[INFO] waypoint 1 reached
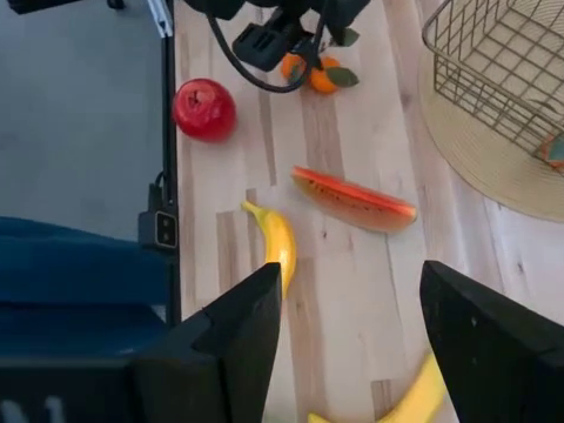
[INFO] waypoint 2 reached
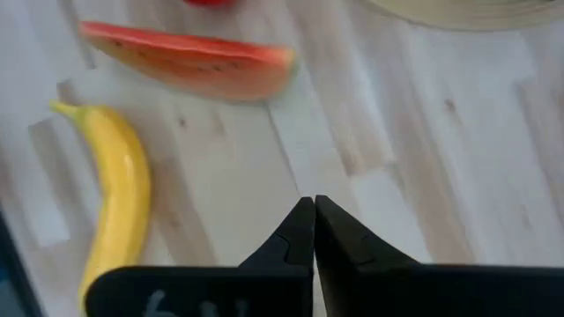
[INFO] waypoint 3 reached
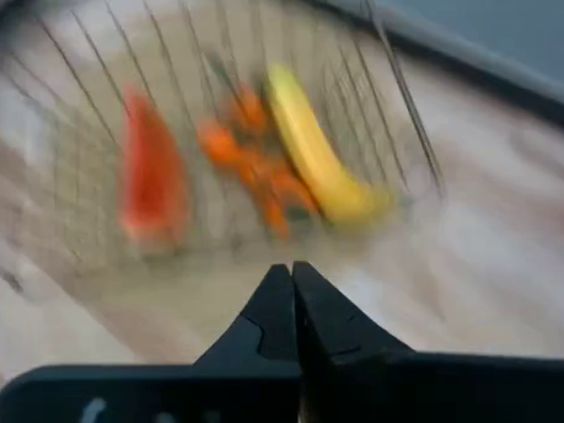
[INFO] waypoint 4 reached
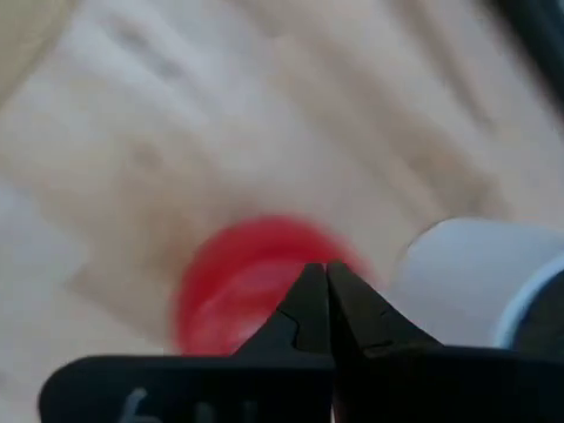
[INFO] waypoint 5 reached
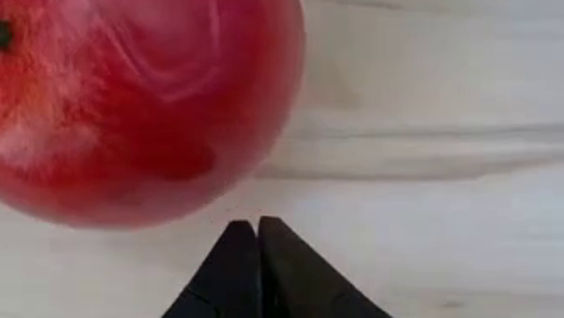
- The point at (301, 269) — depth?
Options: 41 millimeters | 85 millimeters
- 85 millimeters
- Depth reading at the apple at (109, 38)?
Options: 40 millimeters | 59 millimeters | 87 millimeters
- 87 millimeters
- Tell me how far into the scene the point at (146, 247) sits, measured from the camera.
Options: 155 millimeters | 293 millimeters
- 155 millimeters
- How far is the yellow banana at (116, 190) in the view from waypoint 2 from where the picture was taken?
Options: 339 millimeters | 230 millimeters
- 230 millimeters
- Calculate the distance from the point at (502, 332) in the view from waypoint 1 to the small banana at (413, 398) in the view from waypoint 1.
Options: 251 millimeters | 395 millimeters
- 395 millimeters
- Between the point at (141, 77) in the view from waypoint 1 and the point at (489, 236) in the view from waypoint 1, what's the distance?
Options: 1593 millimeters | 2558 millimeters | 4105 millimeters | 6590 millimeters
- 1593 millimeters
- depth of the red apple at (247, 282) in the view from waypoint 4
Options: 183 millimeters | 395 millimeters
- 183 millimeters
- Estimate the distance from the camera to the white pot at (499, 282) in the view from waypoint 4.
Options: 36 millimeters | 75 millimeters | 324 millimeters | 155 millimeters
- 155 millimeters
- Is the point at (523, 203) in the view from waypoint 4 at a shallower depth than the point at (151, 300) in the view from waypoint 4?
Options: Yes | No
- No
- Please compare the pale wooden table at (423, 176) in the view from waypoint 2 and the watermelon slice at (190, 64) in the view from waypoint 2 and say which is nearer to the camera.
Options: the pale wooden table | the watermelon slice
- the watermelon slice
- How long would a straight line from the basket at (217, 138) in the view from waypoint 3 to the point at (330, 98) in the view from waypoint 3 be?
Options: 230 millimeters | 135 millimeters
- 135 millimeters
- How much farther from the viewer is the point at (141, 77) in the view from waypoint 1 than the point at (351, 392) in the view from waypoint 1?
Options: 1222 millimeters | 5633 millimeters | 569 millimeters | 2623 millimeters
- 1222 millimeters
